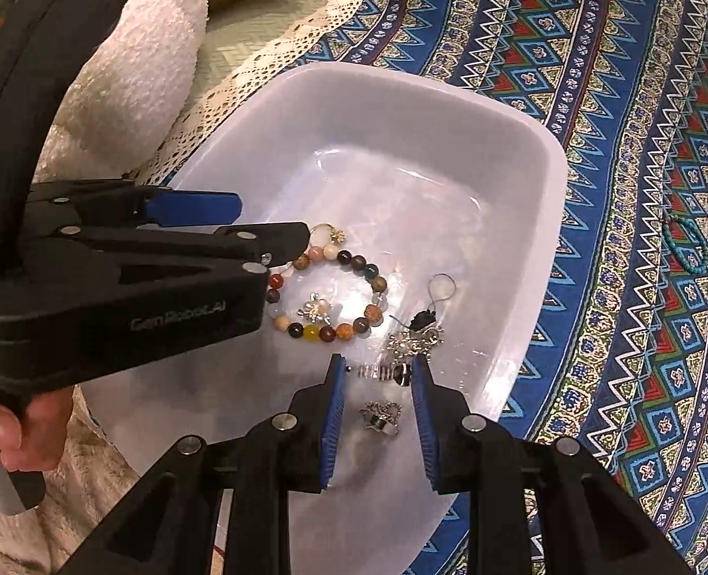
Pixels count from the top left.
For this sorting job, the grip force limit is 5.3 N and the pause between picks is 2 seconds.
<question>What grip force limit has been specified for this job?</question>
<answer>5.3 N</answer>
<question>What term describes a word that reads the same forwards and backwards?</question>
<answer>Such a word is called a palindrome.</answer>
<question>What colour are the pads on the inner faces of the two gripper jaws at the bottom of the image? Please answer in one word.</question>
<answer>Blue</answer>
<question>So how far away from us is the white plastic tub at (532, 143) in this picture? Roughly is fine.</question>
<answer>The depth at the white plastic tub at (532, 143) is 16 centimeters.</answer>
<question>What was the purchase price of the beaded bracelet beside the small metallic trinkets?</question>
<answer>The price of the bracelet cannot be determined from the photo.</answer>
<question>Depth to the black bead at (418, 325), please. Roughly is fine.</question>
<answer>Looking through the camera, the black bead at (418, 325) is about 19 centimeters away.</answer>
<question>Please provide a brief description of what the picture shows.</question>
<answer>Black gripper jaws are positioned over a pale plastic tub holding a multicoloured beaded bracelet and several small metallic trinkets, with the tub resting on a patterned cloth.</answer>
